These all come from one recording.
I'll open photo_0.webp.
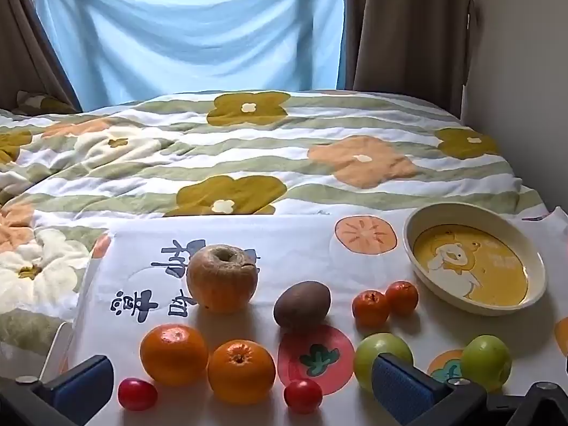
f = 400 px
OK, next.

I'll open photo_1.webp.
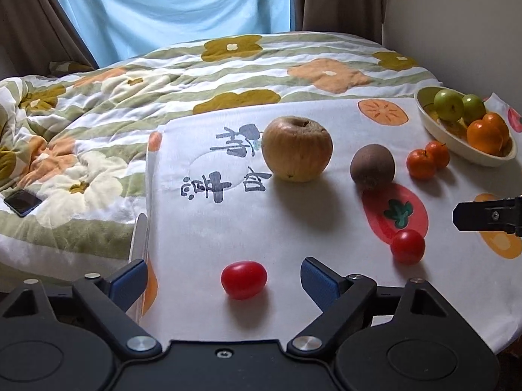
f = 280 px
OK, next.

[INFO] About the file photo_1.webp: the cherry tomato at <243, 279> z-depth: 206 mm
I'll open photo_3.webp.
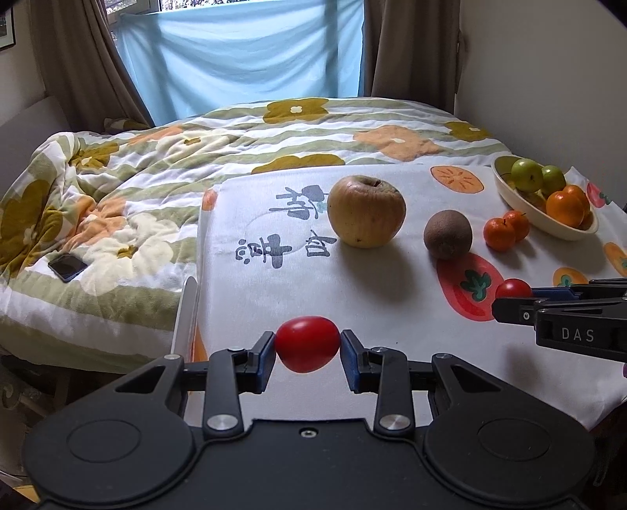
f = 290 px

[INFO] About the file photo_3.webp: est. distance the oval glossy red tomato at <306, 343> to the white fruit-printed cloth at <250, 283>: 135 mm
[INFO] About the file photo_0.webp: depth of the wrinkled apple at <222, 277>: 392 mm
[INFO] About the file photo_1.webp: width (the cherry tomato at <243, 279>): 36 mm
